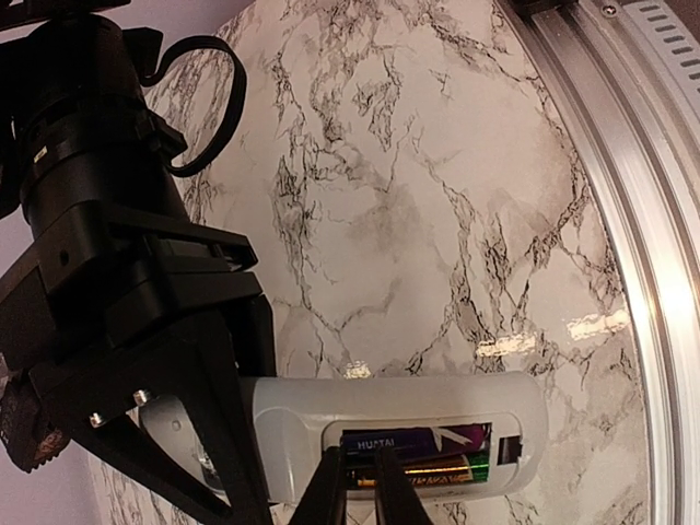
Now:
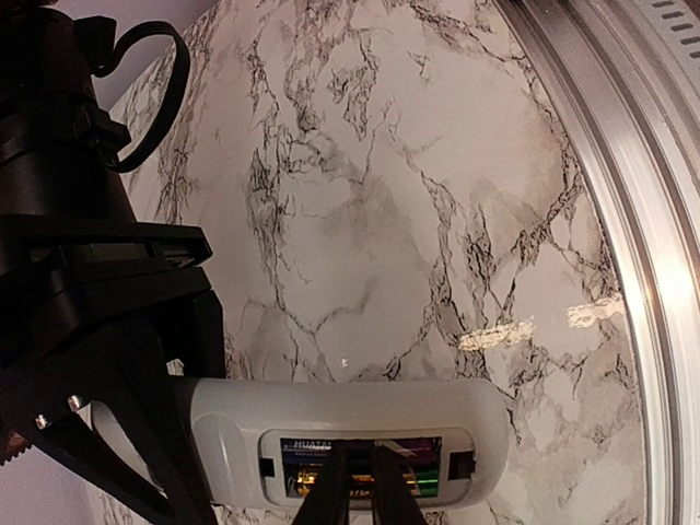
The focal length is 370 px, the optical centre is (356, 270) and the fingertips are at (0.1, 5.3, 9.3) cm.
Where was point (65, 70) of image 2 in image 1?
[117, 76]
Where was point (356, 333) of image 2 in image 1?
[379, 330]
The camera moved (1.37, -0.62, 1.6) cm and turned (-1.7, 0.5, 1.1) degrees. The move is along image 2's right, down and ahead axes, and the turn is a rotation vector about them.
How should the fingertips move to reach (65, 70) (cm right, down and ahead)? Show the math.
Same point in image 1: (117, 76)
Lens distortion: too large to triangulate
Estimated depth ≈ 8.7 cm
Right of the camera ≈ -10.0 cm
Down from the camera ≈ -6.9 cm
Offset = (right, down, depth) − fingertips = (-10.0, -6.9, 8.7) − (0.1, 5.3, 9.3) = (-10.1, -12.2, -0.6) cm
Between the fingers? no
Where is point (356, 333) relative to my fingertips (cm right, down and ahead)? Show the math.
Same point in image 1: (379, 330)
Lens distortion: small
Without the rotation = (379, 330) rotated by (1.7, -0.5, -1.1) degrees = (377, 318)
Shift in x = 377 − 356 = 21 px
Pixels from centre = 377 − 356 = 21 px
Depth = (focal length × move right − pixels from centre × move ahead) / shift = (370 × 1.37 − 21 × 1.6) / 21 = (506.9 − 33.6) / 21 = 473.3 / 21 = 22.5 cm
Right of the camera = (x − centre x) × depth / focal length = (356 − 356) × 22.5 / 370 = 0.0 cm
Down from the camera = (y − centre y) × depth / focal length = (333 − 270) × 22.5 / 370 = 3.8 cm
Offset = (right, down, depth) − fingertips = (0.0, 3.8, 22.5) − (0.1, 5.3, 9.3) = (-0.1, -1.5, 13.2) cm
Between the fingers? no
